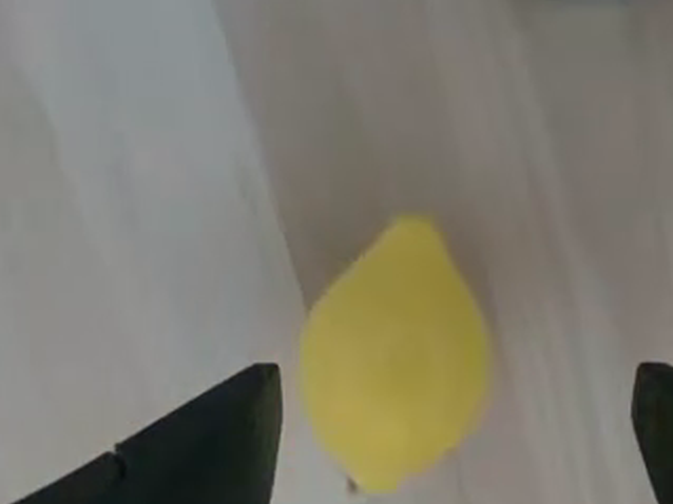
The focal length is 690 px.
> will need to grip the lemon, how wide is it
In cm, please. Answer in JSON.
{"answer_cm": 4.3}
